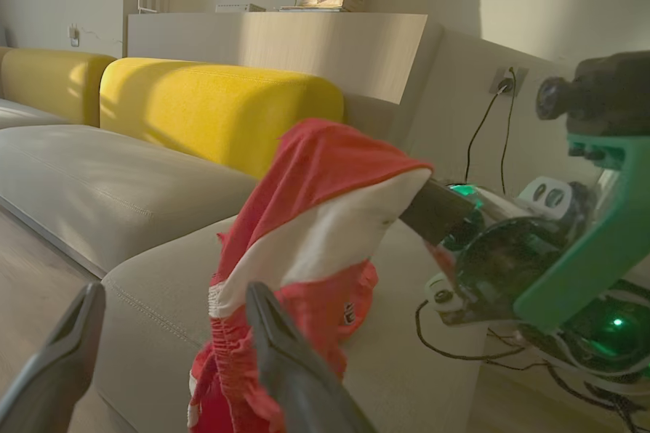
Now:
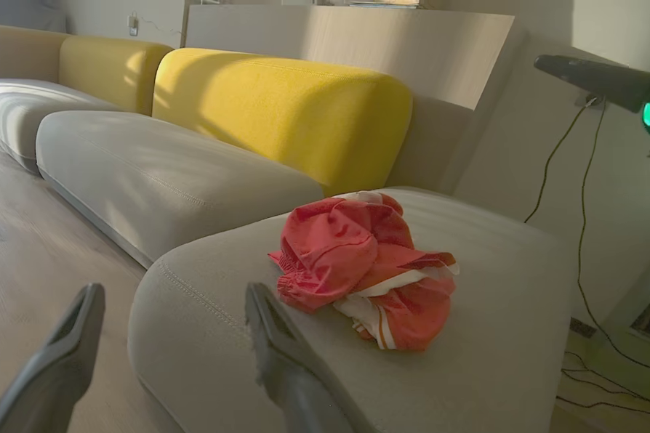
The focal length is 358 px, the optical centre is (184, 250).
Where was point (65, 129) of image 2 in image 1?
[10, 147]
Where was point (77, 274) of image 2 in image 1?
[34, 293]
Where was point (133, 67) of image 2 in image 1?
[76, 79]
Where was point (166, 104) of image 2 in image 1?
[113, 114]
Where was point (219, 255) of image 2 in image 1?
[163, 266]
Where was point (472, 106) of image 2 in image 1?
[397, 101]
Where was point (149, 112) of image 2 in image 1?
[96, 123]
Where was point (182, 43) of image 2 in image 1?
[124, 53]
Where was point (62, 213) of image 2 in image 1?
[15, 232]
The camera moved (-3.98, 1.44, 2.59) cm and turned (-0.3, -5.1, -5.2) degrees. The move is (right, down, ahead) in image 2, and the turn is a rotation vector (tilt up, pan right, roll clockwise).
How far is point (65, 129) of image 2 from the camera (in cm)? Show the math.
Same point in image 1: (10, 147)
Lens distortion: small
Corrected for the turn = (10, 147) rotated by (0.3, 5.1, 5.2) degrees = (57, 135)
Parallax in x = 57 - 65 = -8 px, too small to triangulate
Depth by eye ≈ 134.1 cm
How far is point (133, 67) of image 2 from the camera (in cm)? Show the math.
Same point in image 1: (76, 79)
Lens distortion: small
Corrected for the turn = (76, 79) rotated by (0.3, 5.1, 5.2) degrees = (125, 73)
Parallax in x = 125 - 133 = -8 px, too small to triangulate
Depth by eye ≈ 180.5 cm
